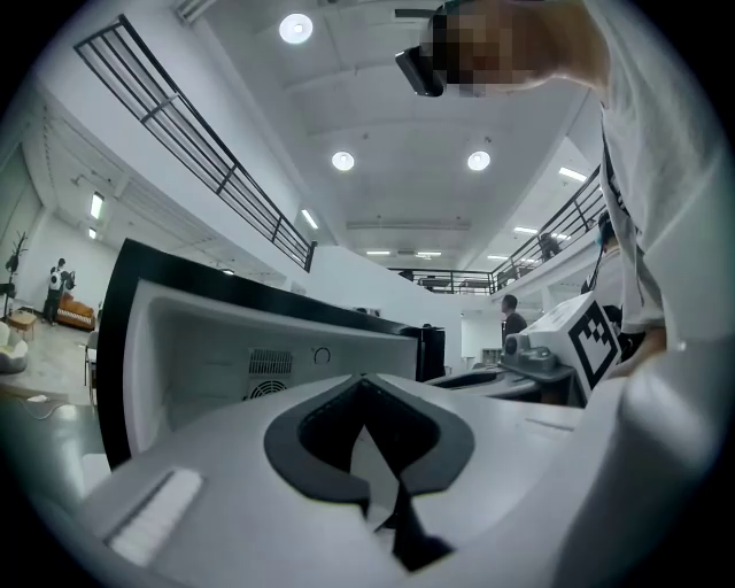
From the camera's viewpoint, the farther of the spot at (x=409, y=240) and the spot at (x=318, y=269) is the spot at (x=409, y=240).
The distance from the camera to the spot at (x=331, y=249) comes out to 4.91m.
Seen from the camera, of the spot at (x=431, y=152) and the spot at (x=270, y=381) the further one is the spot at (x=431, y=152).
The depth of the spot at (x=419, y=265) is 8.49m.
